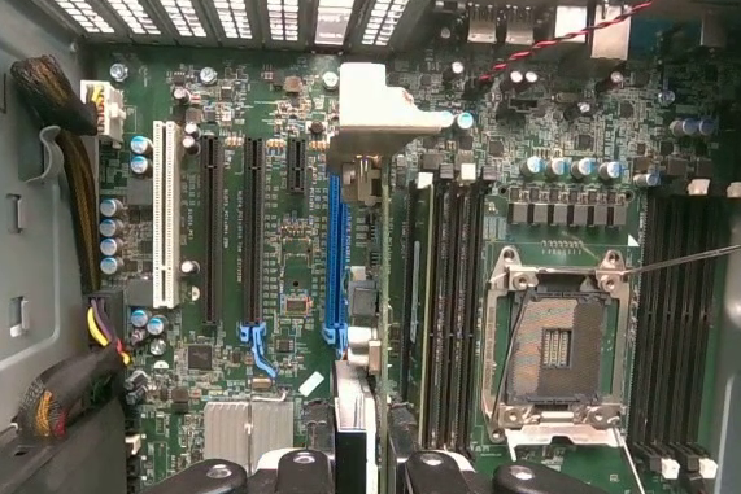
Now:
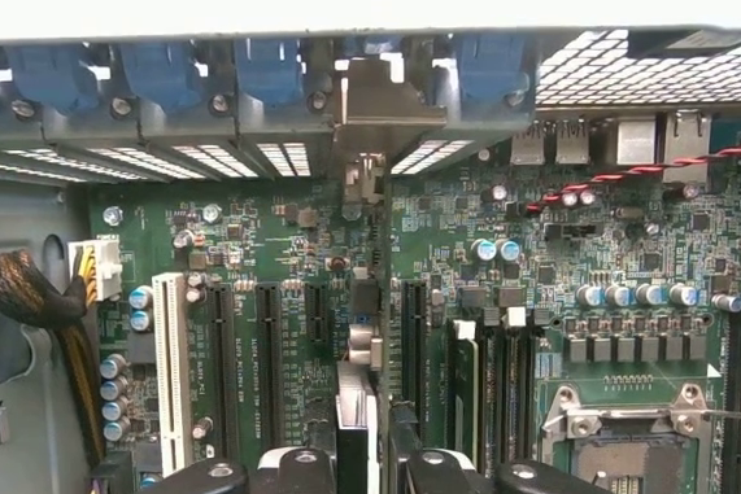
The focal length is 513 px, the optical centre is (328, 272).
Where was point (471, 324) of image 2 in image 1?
[429, 175]
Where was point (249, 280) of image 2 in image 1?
[238, 137]
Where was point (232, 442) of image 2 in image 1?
[216, 286]
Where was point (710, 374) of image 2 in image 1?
[630, 243]
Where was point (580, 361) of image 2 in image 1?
[522, 222]
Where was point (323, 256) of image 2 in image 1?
[304, 119]
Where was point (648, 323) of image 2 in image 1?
[580, 195]
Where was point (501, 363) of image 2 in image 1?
[454, 222]
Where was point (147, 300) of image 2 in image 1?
[146, 146]
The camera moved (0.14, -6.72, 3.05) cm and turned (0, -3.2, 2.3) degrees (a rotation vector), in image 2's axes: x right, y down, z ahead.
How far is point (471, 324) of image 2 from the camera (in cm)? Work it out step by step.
Same point in image 1: (429, 175)
Lens distortion: small
Corrected for the turn = (429, 175) rotated by (0, 3.2, -2.3) degrees = (455, 169)
Shift in y = 169 - 324 = -155 px
Pixels from centre = 169 - 272 = -103 px
Depth = (focal length * move down - pixels from centre * move ahead) / shift = (513 * (-6.72) - (-103) * 3.05) / (-155) = (-3447.36 - (-314.15)) / (-155) = -3133.21 / (-155) = 20.2 cm
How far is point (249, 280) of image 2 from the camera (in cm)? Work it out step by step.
Same point in image 1: (238, 137)
Lens distortion: small
Corrected for the turn = (238, 137) rotated by (0, 3.2, -2.3) degrees = (262, 141)
Shift in y = 141 - 280 = -139 px
Pixels from centre = 141 - 272 = -131 px
Depth = (focal length * move down - pixels from centre * move ahead) / shift = (513 * (-6.72) - (-131) * 3.05) / (-139) = (-3447.36 - (-399.55)) / (-139) = -3047.81 / (-139) = 21.9 cm
